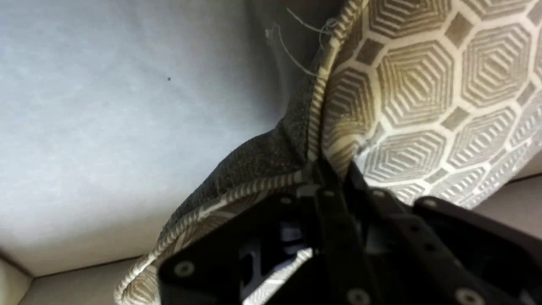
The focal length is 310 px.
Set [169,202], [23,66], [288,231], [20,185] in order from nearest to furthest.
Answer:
1. [288,231]
2. [23,66]
3. [20,185]
4. [169,202]

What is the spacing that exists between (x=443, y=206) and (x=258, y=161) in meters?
0.091

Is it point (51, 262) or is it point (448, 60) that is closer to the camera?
point (448, 60)

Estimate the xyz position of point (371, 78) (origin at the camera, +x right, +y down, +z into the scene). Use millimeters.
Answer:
(48, -36, 150)

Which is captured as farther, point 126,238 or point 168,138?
point 126,238

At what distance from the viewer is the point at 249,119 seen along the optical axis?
1.407ft

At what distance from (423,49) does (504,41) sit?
4.5cm

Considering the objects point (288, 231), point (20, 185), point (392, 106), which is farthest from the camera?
point (20, 185)

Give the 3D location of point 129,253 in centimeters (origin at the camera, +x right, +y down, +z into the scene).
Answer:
(-25.3, 17.9, 54.8)

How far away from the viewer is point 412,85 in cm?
15.4

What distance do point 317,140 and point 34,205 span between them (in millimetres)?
455

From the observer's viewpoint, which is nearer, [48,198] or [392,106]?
[392,106]

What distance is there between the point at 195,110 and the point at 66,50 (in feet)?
0.482

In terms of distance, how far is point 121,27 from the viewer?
1.036 ft

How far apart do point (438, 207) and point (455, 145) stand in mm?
70

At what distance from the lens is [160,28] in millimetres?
326

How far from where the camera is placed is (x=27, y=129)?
35.8 cm

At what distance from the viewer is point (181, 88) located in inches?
14.76

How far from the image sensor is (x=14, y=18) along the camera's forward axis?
0.947ft

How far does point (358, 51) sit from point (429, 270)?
0.107m

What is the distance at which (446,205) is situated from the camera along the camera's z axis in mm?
119

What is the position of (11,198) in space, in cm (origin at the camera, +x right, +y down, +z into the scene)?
(-34.9, 6.2, 41.5)

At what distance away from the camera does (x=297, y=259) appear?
5.04 inches
